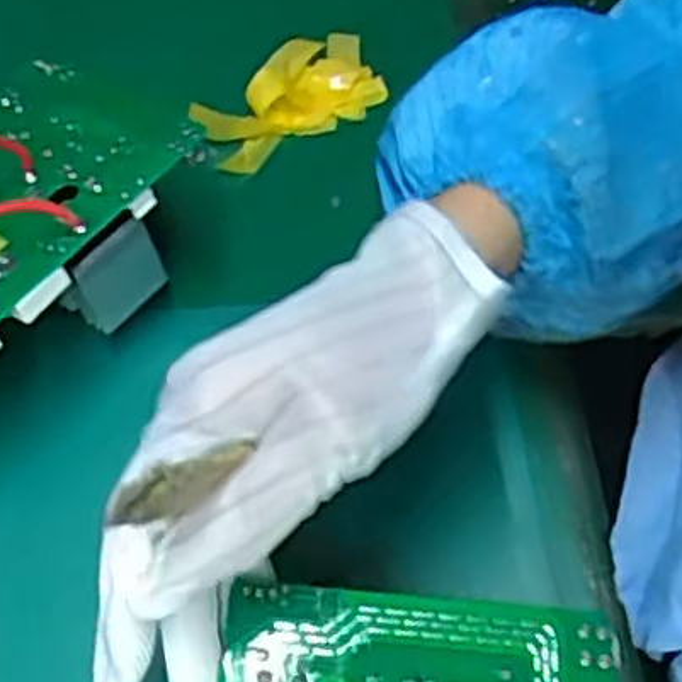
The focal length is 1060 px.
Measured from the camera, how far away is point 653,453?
1.646 feet

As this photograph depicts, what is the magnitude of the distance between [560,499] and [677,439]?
0.109 metres

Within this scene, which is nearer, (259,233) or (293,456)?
(293,456)

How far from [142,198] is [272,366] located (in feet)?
0.400

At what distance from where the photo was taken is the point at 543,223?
34.0 cm

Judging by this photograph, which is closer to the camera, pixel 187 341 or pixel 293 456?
pixel 293 456

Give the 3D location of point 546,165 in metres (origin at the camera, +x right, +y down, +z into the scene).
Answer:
(0.061, -0.053, 0.330)

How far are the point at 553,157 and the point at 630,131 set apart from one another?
2.9 cm

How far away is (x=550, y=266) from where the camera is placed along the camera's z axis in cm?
34.9

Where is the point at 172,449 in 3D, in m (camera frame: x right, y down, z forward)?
(-0.046, 0.029, 0.283)

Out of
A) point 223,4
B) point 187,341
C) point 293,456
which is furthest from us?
point 223,4

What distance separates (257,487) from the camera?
28.0 centimetres

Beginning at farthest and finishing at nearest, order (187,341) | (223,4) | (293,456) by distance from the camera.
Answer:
(223,4)
(187,341)
(293,456)

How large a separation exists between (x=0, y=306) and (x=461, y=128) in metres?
0.168

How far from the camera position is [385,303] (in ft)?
0.987

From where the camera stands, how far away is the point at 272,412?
0.287m

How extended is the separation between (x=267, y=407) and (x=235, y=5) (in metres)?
0.359

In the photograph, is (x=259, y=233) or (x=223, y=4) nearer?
(x=259, y=233)

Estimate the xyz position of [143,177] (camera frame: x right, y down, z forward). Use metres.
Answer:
(-0.072, -0.059, 0.379)

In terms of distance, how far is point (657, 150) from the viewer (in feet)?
1.146

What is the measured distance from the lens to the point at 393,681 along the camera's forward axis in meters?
0.305

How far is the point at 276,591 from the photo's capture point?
1.037ft

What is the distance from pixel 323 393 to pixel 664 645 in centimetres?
25.1
